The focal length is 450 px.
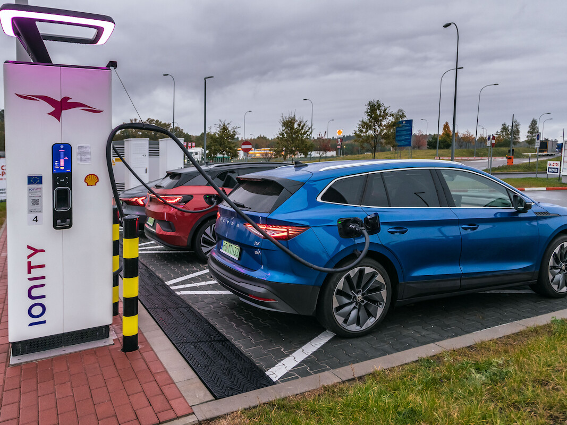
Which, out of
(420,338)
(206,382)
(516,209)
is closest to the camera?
(206,382)

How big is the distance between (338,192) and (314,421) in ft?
7.15

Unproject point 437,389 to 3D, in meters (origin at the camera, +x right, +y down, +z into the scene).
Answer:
(1.07, 1.23, 3.18)

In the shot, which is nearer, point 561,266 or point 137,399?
point 137,399

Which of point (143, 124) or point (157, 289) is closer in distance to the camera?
point (143, 124)

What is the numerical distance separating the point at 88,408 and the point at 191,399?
2.22ft

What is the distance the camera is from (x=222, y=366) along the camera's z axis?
372 cm

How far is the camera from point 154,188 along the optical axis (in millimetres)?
7735

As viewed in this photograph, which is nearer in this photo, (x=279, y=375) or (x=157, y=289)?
(x=279, y=375)

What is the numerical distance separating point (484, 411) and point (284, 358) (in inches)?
64.7

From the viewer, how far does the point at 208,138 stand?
50779mm

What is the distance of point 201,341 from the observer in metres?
4.21

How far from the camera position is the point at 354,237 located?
13.6 feet

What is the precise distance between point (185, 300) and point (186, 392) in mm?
2276

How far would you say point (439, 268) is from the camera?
183 inches

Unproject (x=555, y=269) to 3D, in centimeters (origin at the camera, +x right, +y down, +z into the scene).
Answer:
(323, 67, 547)

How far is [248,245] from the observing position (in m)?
4.21

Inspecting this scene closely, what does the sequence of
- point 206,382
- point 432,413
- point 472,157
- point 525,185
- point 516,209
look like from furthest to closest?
point 472,157 → point 525,185 → point 516,209 → point 206,382 → point 432,413

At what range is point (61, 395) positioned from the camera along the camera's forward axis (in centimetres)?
318

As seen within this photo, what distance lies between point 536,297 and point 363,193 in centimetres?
292

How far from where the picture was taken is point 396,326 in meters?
4.68

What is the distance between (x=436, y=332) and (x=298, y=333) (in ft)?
4.46

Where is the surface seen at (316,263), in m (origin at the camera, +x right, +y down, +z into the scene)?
(0.29, 0.45, 3.99)
